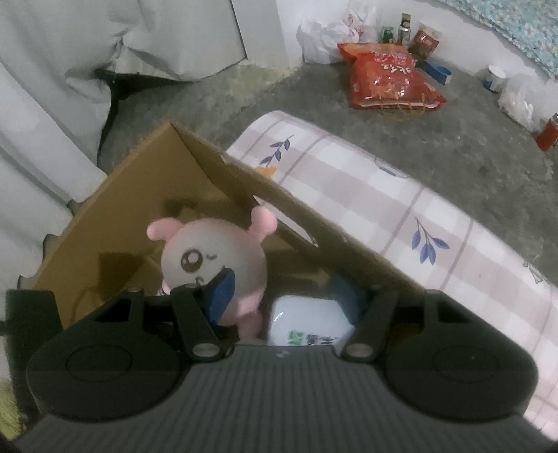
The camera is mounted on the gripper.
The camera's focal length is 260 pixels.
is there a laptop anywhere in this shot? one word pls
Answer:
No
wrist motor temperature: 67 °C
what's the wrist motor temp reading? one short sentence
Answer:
The wrist motor temperature is 67 °C.
Are the camera and the red bag at x=390, y=76 separated by more than 50 centimeters? Answer yes or no.
Answer:
Yes
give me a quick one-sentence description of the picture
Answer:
A black gripper reaches over an open cardboard box holding a pink rounded object and a pale pack, with leaf-print fabric beside it and a red bag and assorted containers on a grey surface behind.
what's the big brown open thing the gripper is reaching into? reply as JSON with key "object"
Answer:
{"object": "cardboard box"}
Which sits closer to the camera, point x=440, y=30 or point x=186, y=310, in this frame?
Answer:
Point x=186, y=310
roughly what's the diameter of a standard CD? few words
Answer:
About 12 cm
